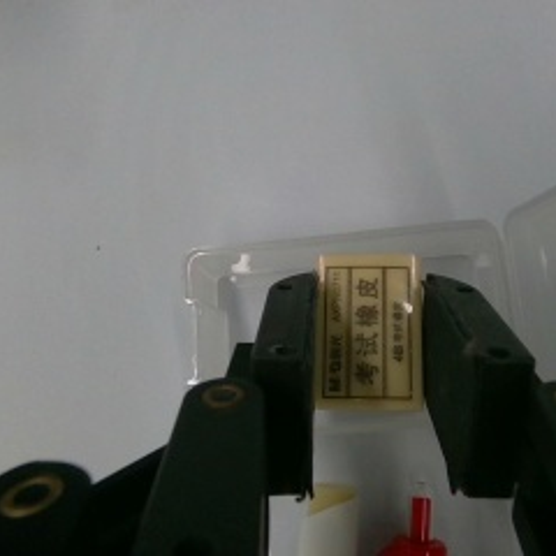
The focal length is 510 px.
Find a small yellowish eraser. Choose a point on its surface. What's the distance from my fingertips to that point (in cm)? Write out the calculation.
Where the fingertips would meet: at (358, 307), depth ≈ 11.2 cm
Small yellowish eraser: at (369, 304), depth ≈ 9.4 cm
Ahead = object depth − fingertip depth = 9.4 − 11.2 = -1.8 cm
Right of the fingertips ≈ 0.1 cm
Down from the fingertips ≈ -0.2 cm
Distance = √(ahead² + right² + down²) = √((-1.8)² + 0.1² + (-0.2)²) = 1.8 cm
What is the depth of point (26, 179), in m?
0.15
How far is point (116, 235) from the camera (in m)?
0.15
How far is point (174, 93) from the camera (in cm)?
15.5
